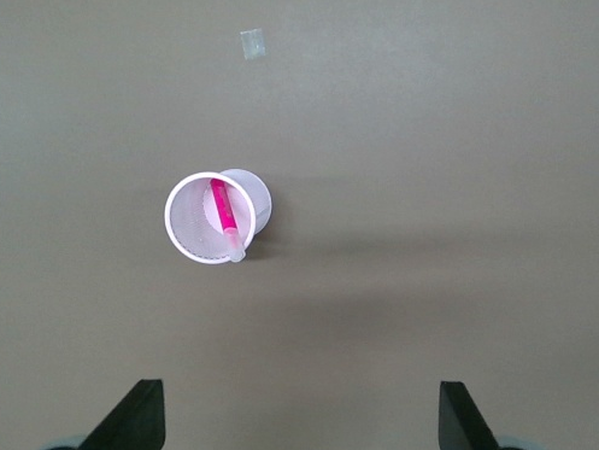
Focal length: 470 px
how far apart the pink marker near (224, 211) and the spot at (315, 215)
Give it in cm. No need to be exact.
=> 11
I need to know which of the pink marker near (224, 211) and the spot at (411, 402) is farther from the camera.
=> spot at (411, 402)
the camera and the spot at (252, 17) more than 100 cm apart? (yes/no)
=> No
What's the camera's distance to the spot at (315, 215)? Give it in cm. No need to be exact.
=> 54
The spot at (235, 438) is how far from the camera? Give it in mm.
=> 613
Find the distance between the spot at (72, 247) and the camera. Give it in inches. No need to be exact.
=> 23
